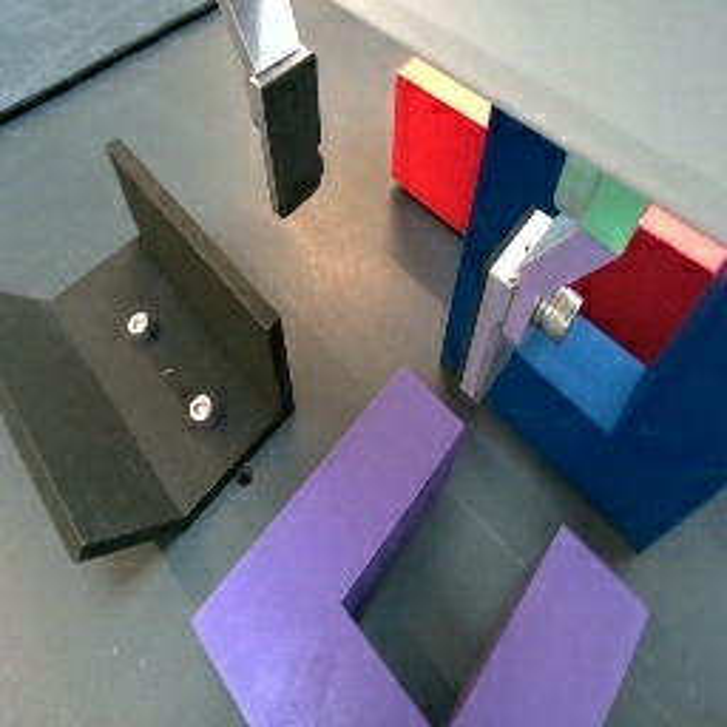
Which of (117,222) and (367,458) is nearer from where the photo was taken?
(367,458)

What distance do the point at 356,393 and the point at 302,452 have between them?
32 mm

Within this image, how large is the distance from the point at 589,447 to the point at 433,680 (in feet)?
0.280

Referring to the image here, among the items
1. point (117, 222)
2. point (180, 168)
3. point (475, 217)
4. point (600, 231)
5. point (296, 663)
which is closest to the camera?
point (600, 231)

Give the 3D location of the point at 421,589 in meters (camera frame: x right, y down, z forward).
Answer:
(0.025, 0.064, 0.166)

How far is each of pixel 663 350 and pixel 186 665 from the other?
0.600 ft

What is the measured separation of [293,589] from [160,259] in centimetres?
14.9

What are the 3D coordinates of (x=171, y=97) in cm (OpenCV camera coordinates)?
(-13.0, -14.0, 31.0)

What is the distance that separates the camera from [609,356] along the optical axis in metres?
0.169

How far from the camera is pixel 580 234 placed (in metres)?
0.097

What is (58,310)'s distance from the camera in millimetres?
216

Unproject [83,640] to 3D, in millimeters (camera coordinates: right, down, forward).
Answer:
(-98, 75, 158)

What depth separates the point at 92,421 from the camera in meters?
0.176

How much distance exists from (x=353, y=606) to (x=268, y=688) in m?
0.038

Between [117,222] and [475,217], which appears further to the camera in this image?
[117,222]

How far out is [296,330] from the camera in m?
0.219

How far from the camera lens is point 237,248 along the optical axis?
24.4 cm

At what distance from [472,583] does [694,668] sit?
0.077 metres

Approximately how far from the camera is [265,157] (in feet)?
0.541

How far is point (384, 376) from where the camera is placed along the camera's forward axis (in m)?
0.208

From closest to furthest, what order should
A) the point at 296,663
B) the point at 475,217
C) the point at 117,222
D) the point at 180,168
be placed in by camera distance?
1. the point at 296,663
2. the point at 475,217
3. the point at 117,222
4. the point at 180,168

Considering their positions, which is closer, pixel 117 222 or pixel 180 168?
pixel 117 222

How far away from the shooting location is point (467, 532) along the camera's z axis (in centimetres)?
17.5
